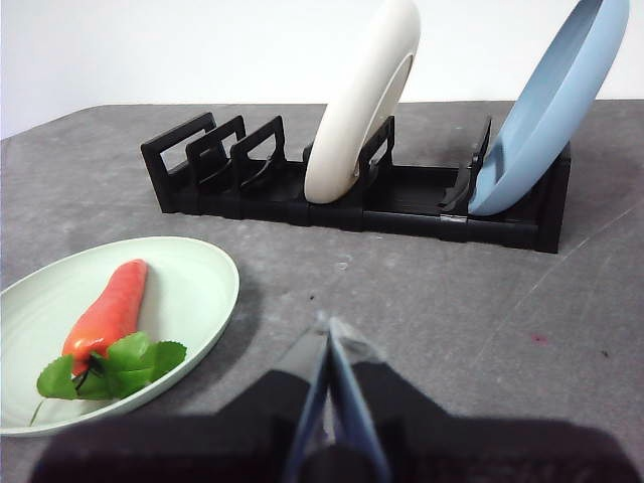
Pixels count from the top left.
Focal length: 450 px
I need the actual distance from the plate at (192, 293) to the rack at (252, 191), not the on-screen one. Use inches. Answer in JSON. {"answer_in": 6.5}
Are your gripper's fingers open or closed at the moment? Closed, or nearly so
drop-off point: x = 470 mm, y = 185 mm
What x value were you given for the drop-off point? The x value for the drop-off point is 470 mm.
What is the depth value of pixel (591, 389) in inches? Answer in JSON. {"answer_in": 9.9}
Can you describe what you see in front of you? I see a toy carrot with green leaves on a pale plate, and behind it a black rack holding a white plate and a blue plate on a dark grey surface.
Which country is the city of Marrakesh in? Morocco
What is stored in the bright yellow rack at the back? The rack is black rather than yellow, and it holds a white plate and a blue plate.
